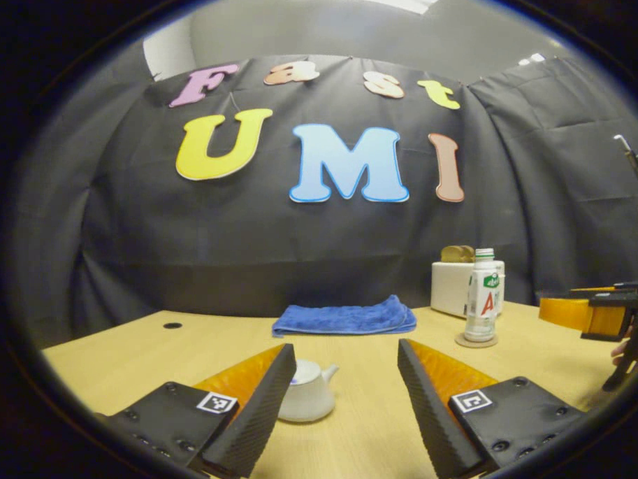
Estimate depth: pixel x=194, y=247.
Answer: Its depth is about 0.623m.
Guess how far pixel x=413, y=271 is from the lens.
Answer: Somewhere near 0.662m.
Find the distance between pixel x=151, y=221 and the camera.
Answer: Maybe 0.615m.
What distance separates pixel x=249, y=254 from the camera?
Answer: I'd estimate 0.632m.
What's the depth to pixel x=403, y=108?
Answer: 0.732m, roughly.
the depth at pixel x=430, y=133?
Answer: The camera is 0.725m from pixel x=430, y=133.
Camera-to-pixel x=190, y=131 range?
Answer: It's roughly 0.663m from the lens.
